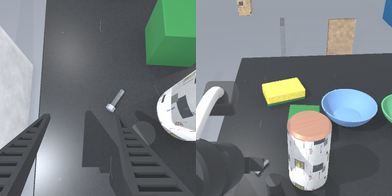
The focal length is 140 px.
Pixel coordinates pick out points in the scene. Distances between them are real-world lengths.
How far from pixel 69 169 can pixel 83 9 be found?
0.23m

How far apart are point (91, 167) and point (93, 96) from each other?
8.4cm

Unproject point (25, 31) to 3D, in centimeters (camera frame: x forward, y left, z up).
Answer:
(105.4, 53.8, 49.7)

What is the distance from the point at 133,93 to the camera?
7.48 inches

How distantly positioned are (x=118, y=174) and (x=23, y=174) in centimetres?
11.7

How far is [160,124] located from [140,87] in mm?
52

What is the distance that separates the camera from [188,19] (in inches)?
5.93

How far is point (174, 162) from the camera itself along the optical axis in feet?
0.55

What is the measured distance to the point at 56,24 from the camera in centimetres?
22.0

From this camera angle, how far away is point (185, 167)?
0.544 feet

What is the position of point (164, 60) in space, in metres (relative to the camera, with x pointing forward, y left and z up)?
(0.189, -0.088, 0.049)

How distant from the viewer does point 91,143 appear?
17.2 centimetres

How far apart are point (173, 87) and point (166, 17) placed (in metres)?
0.07

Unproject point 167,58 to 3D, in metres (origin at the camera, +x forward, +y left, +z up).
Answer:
(0.185, -0.089, 0.050)

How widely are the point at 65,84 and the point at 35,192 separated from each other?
0.13m

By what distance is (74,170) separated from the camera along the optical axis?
0.16 m

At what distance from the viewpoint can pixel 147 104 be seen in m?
0.19

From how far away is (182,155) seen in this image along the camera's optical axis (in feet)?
0.56
